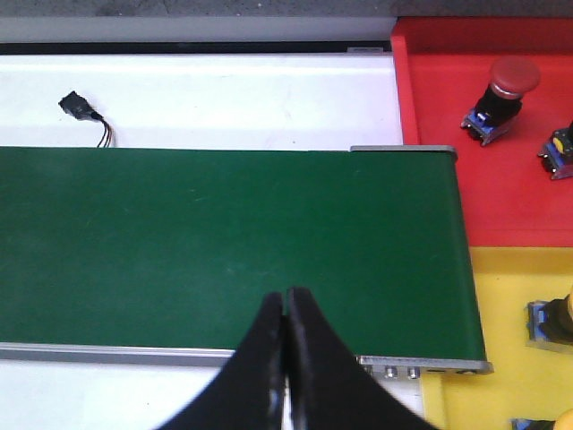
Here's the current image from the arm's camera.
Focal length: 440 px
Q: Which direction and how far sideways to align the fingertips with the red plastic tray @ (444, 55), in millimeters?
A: right 164
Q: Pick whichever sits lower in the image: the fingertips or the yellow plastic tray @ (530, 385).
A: the yellow plastic tray @ (530, 385)
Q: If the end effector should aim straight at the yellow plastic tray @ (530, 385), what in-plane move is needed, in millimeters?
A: right 167 and down 152
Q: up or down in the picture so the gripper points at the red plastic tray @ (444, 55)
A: up
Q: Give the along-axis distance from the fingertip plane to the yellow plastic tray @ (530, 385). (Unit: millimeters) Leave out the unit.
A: 140
